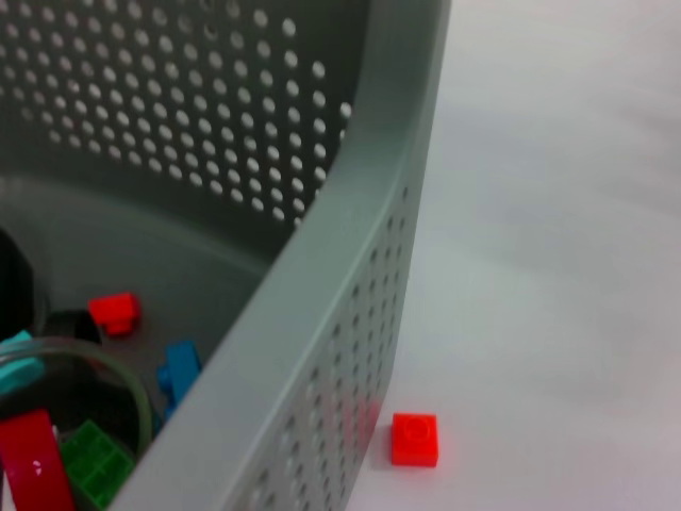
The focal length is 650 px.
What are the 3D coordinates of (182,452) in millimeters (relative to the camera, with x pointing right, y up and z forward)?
(-16, -20, 69)

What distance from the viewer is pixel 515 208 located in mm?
310

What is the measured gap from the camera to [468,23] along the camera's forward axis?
0.409 metres

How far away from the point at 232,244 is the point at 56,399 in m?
0.100

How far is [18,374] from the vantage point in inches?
8.47

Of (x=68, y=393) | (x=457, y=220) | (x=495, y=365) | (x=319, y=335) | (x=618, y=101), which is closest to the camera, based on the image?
(x=319, y=335)

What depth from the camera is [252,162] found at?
250 mm

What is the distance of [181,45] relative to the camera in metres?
0.226

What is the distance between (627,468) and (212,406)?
0.671ft

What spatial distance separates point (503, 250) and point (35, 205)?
0.727ft

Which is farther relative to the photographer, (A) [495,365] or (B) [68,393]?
(A) [495,365]

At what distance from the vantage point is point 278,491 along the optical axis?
11.8cm

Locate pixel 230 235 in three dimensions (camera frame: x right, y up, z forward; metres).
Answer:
(-0.046, 0.011, 0.289)

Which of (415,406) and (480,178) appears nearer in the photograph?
(415,406)

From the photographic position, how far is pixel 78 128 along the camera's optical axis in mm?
283

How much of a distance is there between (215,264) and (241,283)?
0.053 ft

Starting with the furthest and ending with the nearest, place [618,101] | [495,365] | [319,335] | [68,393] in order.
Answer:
[618,101]
[495,365]
[68,393]
[319,335]

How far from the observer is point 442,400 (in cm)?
24.8

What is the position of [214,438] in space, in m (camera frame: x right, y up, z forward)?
(-0.013, -0.019, 0.070)

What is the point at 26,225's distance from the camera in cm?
30.6

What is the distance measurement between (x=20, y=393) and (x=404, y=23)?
18.9 cm

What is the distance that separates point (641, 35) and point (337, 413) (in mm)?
351

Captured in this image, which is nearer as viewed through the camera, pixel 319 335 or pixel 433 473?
pixel 319 335
